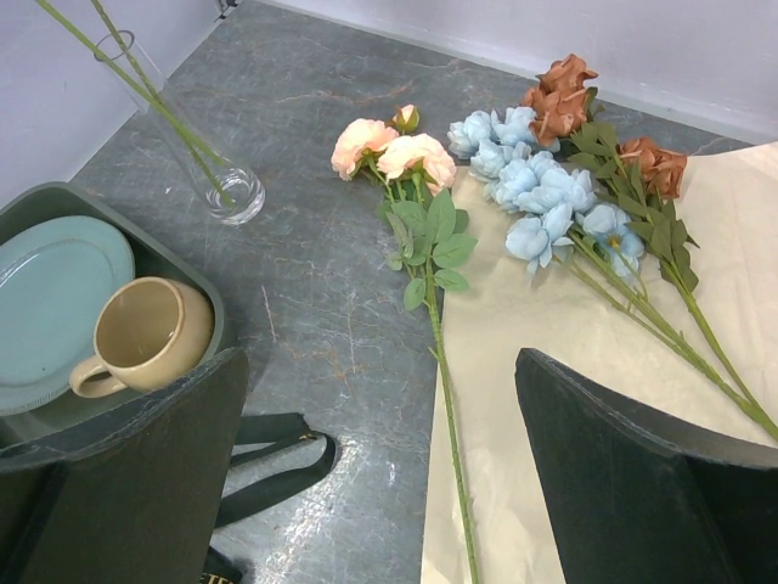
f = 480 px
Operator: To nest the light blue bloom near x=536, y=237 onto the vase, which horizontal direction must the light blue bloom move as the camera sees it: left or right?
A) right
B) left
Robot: B
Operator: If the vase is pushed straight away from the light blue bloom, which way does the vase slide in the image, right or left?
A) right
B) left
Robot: B
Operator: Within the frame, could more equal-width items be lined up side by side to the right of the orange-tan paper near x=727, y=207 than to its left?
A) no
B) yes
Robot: A
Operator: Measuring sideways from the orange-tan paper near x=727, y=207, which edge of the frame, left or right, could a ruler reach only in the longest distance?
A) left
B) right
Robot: A
